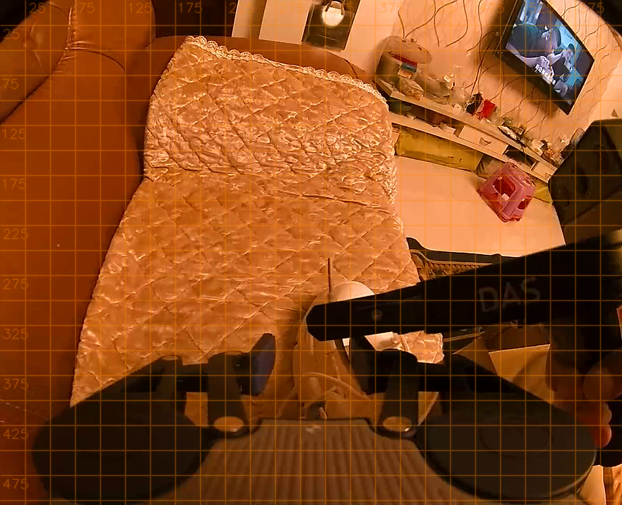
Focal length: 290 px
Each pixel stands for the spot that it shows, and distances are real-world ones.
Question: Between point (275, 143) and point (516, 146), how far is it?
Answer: 198.4 centimetres

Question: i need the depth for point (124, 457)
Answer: 4.1 centimetres

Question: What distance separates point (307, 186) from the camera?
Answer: 52.4 centimetres

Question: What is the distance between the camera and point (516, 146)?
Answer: 156.0 centimetres

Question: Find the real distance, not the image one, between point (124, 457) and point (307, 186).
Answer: 52.2 centimetres

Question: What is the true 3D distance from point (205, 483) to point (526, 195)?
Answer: 196.9 centimetres

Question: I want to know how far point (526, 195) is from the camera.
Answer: 138.5 centimetres

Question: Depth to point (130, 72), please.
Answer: 39.3 centimetres

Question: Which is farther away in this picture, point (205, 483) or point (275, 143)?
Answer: point (275, 143)

